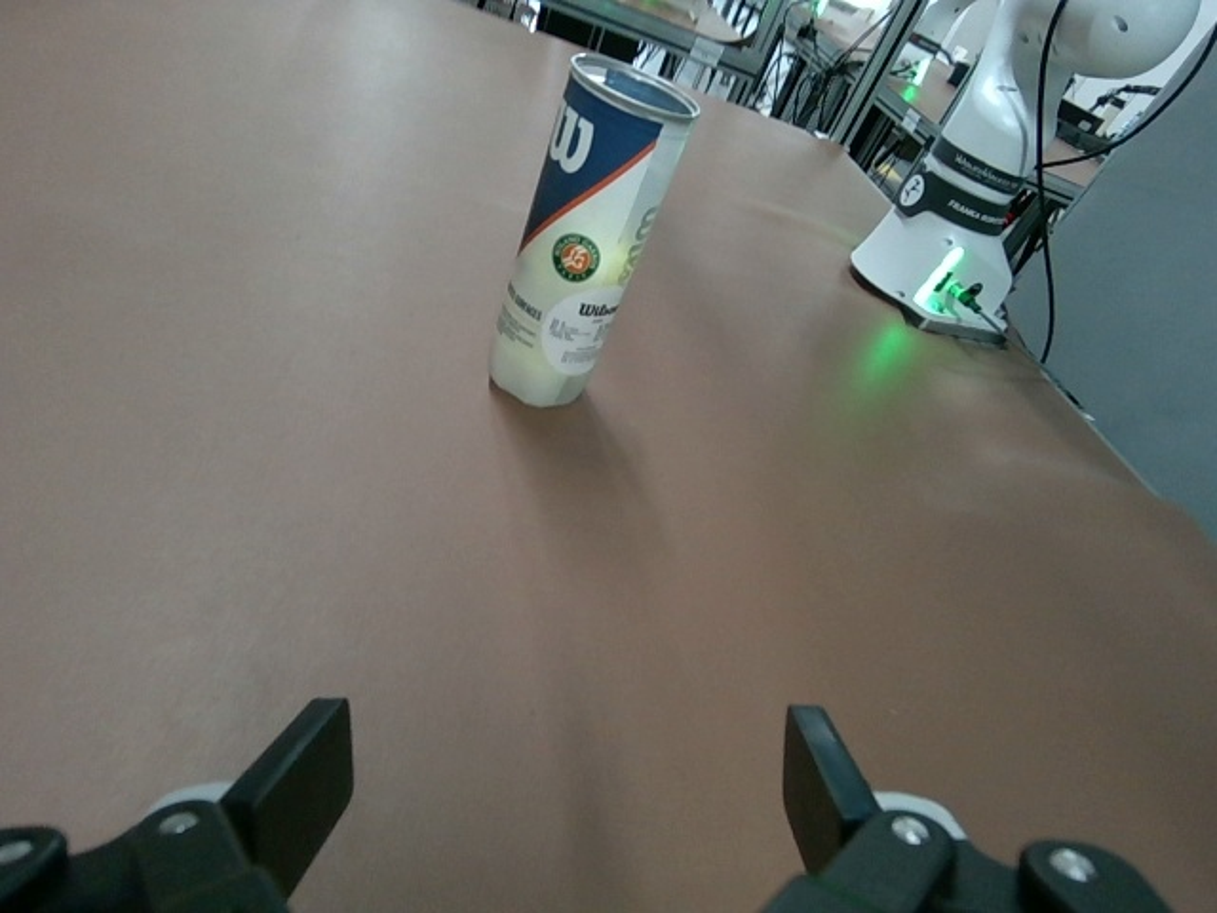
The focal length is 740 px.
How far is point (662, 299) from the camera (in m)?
0.701
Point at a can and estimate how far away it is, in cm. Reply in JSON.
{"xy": [622, 124], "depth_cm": 37.9}
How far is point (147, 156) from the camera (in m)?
0.576
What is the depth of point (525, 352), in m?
0.479
